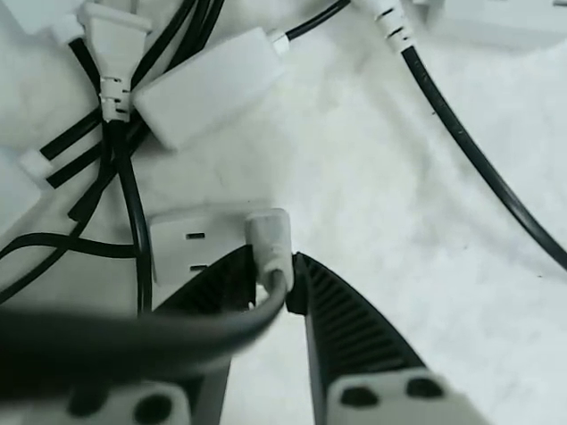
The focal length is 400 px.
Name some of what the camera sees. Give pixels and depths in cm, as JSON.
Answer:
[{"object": "loose plug", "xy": [110, 37], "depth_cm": 14.2}, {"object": "white socket block", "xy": [190, 250], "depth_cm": 15.7}, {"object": "white plug", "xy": [267, 241], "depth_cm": 12.7}]

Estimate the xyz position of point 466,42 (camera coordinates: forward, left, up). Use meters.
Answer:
(0.152, -0.070, 0.065)

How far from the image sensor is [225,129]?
15.8 cm

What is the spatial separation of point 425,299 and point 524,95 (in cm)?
8.8

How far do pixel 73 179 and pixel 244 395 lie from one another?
0.112 metres

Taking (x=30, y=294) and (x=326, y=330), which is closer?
(x=326, y=330)

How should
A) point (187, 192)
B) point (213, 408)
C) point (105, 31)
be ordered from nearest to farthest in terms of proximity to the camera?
point (213, 408)
point (105, 31)
point (187, 192)

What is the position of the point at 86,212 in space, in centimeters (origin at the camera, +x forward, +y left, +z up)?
(15.8, 7.6, 0.0)

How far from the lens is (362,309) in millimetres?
105

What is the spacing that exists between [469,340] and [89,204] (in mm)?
161

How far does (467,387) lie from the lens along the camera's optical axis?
0.547ft

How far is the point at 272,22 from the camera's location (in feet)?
0.504

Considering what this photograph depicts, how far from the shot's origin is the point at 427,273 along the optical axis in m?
0.162

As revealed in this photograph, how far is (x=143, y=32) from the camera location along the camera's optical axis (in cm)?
14.9

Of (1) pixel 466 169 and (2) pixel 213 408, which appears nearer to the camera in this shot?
(2) pixel 213 408

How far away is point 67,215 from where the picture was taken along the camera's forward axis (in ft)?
0.537

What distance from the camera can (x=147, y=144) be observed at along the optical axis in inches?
6.29

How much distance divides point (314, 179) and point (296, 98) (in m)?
0.032
